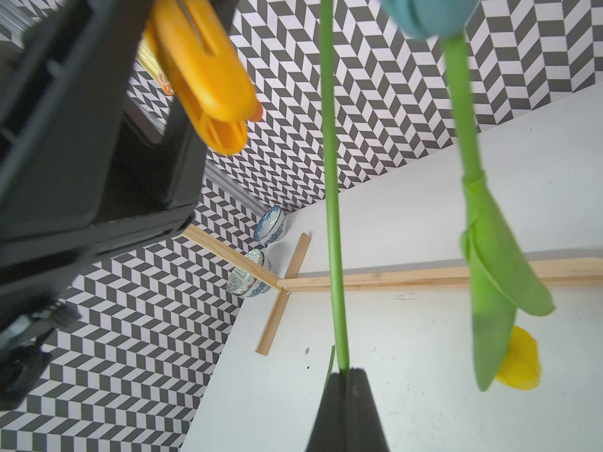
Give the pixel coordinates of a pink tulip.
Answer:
(332,196)

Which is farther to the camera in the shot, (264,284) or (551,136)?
(264,284)

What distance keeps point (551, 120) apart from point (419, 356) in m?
0.36

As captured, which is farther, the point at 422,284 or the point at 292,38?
the point at 292,38

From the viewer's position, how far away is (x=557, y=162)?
287 millimetres

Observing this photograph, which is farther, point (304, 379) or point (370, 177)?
point (370, 177)

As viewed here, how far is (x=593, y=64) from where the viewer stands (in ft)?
0.96

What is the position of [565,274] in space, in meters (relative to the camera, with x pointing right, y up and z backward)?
(0.245, -0.041, -0.205)

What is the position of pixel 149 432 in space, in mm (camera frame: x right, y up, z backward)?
(-340, -437, -597)

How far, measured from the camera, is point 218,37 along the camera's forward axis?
0.202 feet

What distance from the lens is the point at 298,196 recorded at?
0.74 meters

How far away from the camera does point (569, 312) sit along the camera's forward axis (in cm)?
21.0

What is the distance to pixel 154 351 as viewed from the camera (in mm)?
635

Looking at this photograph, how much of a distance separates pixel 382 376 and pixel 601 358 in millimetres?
212

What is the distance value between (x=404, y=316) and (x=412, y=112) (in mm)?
329

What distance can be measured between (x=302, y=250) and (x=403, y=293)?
0.30 m

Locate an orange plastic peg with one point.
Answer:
(201, 79)

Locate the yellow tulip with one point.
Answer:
[522,362]

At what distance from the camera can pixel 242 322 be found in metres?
0.66

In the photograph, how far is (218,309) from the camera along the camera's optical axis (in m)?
0.75
